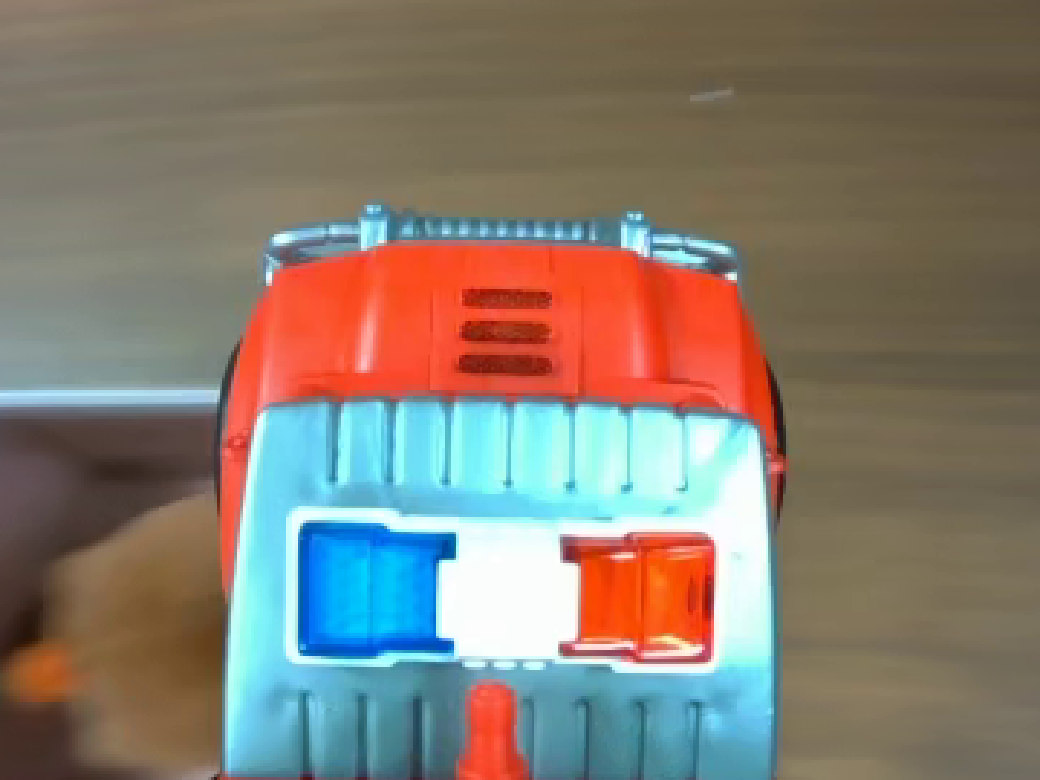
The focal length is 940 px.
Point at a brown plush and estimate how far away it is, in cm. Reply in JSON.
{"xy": [137, 613], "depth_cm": 28.6}
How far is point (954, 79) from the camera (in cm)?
38.0
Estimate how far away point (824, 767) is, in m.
0.317
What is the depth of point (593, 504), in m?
0.073
